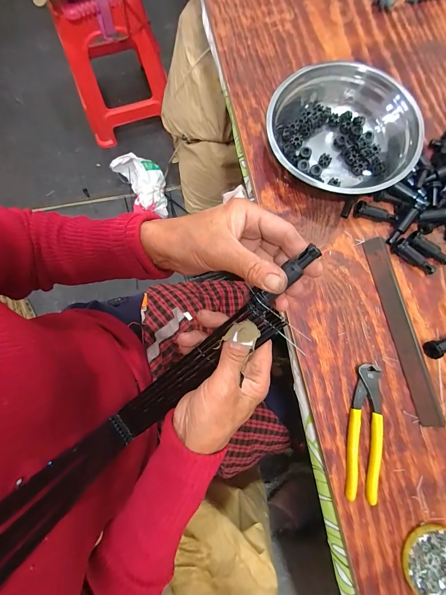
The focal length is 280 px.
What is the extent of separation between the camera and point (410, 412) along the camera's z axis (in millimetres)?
378

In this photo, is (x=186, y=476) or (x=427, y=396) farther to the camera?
(x=427, y=396)

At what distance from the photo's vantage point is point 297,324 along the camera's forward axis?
39.9cm

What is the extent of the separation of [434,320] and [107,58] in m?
1.712

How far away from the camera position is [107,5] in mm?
866

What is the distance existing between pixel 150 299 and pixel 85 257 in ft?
0.795

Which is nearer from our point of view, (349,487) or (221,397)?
(221,397)

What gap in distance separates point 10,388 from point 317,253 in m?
0.239

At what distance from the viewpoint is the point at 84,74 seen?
3.486 ft

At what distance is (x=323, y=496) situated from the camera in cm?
37.9

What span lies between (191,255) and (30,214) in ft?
0.699

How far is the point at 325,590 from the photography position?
74.7 cm

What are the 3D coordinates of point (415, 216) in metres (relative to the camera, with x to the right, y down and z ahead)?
(0.286, -0.120, 0.413)

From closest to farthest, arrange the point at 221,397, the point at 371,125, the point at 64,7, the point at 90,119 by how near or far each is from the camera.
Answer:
the point at 221,397, the point at 371,125, the point at 64,7, the point at 90,119

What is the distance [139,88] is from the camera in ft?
4.619

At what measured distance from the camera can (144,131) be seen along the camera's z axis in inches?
51.96

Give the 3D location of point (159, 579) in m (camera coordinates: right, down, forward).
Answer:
(-0.057, 0.254, 0.250)

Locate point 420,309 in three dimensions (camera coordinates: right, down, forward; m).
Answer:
(0.293, 0.018, 0.411)

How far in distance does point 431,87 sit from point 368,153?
0.214m

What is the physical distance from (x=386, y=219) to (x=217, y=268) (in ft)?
1.122

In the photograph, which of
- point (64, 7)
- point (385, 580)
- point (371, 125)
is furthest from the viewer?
point (64, 7)

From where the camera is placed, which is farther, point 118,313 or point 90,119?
point 90,119

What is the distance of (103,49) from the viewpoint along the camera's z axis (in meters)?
1.305
